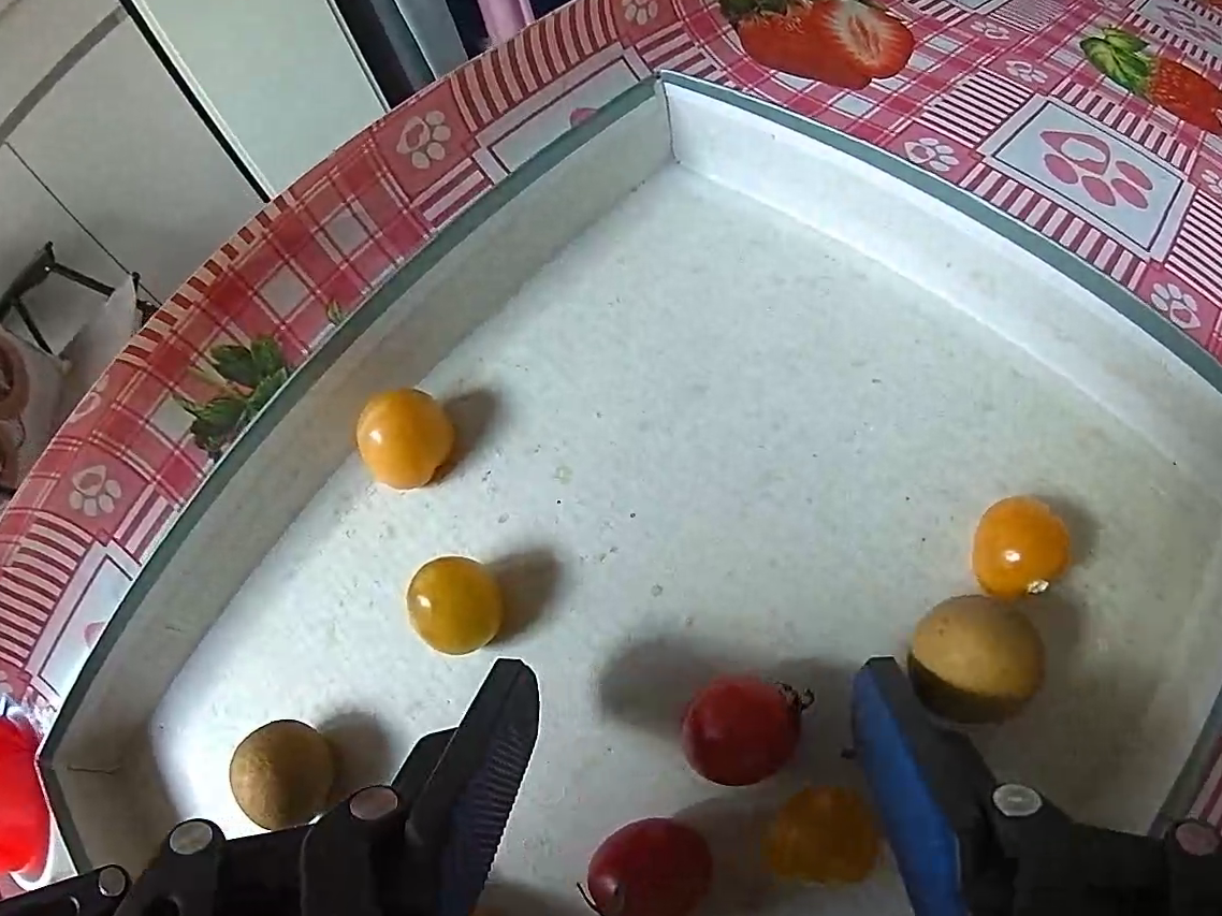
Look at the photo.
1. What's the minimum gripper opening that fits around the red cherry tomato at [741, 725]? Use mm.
21 mm, roughly.
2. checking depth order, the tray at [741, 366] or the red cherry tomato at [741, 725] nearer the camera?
That's the red cherry tomato.
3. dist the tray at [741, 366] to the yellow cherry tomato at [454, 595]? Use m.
Approximately 0.089 m.
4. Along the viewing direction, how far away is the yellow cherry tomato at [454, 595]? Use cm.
Close to 13.0 cm.
